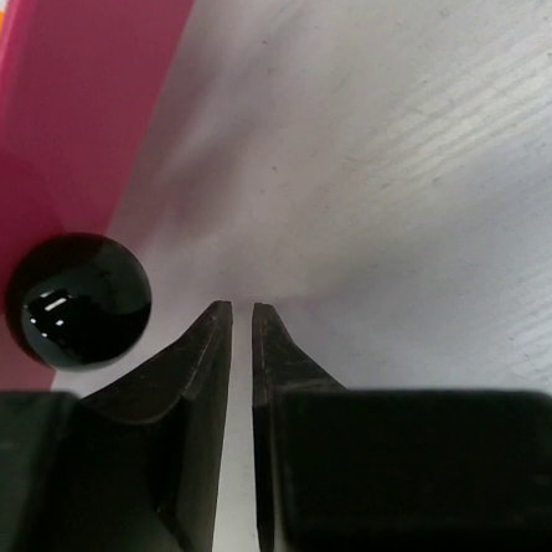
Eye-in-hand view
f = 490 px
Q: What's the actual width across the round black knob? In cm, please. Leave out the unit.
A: 2.9
